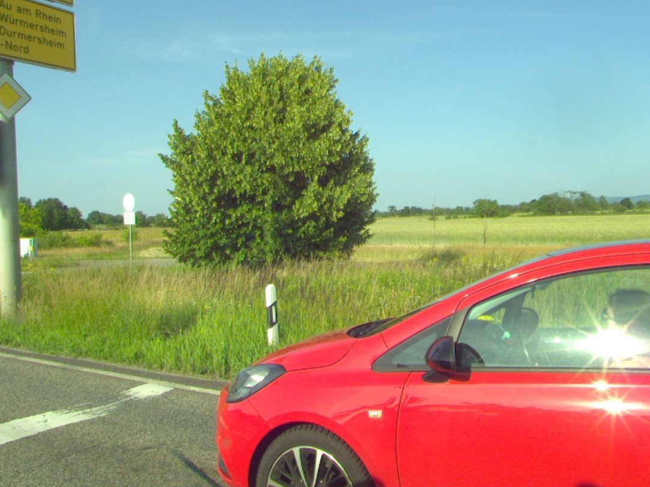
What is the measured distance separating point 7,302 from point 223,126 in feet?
29.6

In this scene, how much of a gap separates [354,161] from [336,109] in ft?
5.62

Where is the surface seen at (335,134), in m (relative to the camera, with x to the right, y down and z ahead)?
(0.31, -3.19, 17.80)

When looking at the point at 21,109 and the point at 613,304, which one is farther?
the point at 21,109

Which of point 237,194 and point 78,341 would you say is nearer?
point 78,341

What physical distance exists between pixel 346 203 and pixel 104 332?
1024cm

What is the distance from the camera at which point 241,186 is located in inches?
689

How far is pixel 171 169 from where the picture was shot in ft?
59.8

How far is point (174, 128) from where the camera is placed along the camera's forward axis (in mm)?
18244

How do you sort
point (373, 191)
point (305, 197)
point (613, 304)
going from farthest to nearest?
point (373, 191) > point (305, 197) > point (613, 304)

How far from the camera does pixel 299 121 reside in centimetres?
1727

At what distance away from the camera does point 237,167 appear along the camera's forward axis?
17313 mm

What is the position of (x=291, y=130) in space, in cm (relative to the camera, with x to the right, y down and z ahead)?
(-99, -316, 1701)

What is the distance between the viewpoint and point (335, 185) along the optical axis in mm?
18480

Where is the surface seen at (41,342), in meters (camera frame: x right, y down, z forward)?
(-3.88, 1.30, 7.98)

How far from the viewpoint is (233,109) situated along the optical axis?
17.8 meters

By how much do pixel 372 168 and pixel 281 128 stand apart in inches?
144

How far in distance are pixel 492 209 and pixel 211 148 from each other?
27.0 meters

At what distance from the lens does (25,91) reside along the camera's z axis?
10.3m

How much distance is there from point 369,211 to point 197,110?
6.43 m

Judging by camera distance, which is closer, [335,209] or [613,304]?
[613,304]

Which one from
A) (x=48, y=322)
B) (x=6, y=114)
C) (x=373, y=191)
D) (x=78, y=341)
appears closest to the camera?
(x=78, y=341)

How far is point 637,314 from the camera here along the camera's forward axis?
2445 mm
